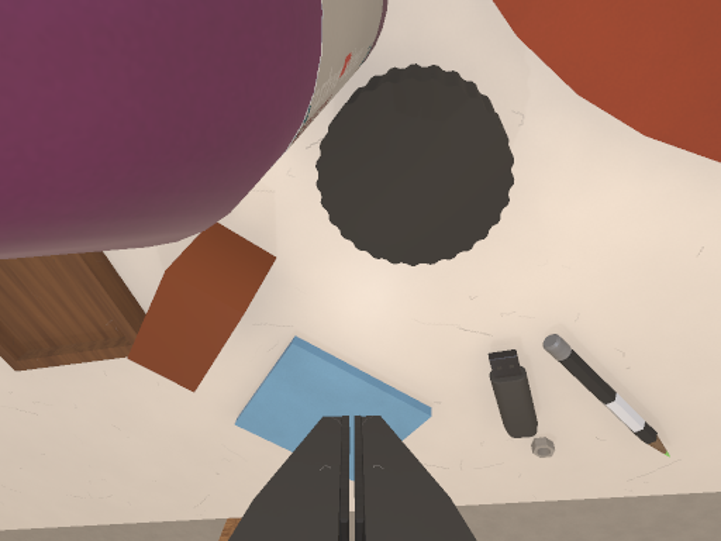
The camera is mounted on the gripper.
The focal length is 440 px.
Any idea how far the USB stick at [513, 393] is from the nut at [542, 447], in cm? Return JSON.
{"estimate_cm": 4.8}
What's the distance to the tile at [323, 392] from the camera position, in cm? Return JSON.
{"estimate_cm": 22.1}
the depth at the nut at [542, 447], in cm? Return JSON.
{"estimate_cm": 22.0}
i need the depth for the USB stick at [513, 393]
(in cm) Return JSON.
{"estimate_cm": 19.5}
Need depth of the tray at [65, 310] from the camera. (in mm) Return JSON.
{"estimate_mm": 220}
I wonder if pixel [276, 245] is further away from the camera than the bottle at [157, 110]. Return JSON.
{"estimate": true}
